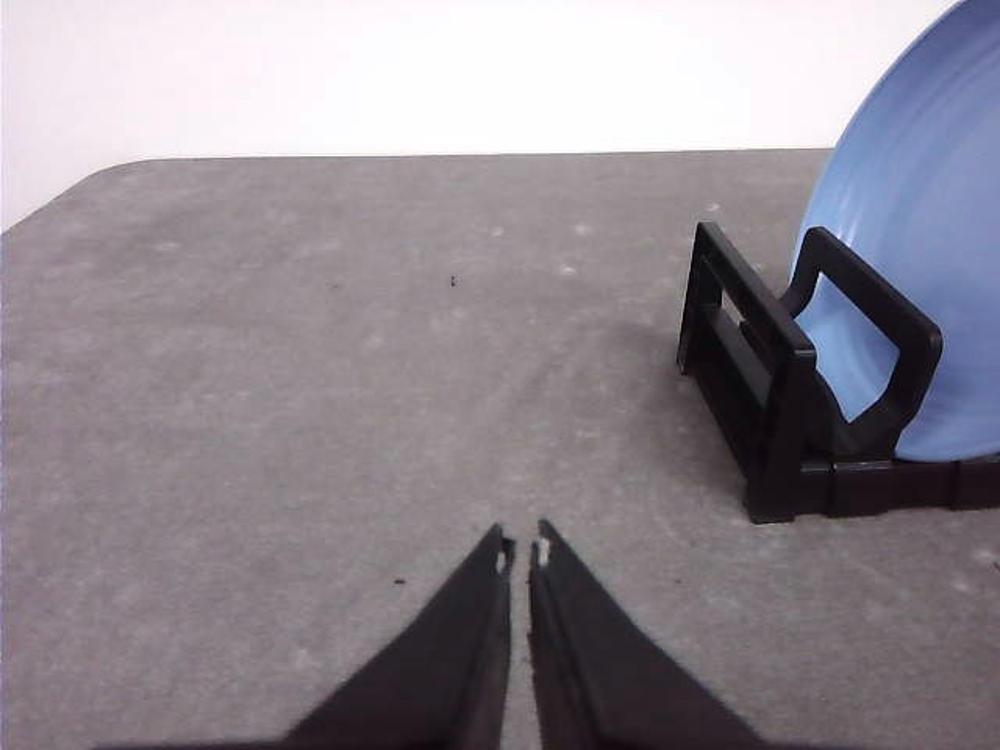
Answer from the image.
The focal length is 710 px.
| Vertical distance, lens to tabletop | 206 millimeters. |
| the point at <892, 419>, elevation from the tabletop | 40 millimeters. |
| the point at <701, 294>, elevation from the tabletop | 43 millimeters. |
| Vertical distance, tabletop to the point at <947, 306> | 58 millimeters. |
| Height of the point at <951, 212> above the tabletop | 88 millimeters. |
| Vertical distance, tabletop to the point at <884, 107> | 121 millimeters. |
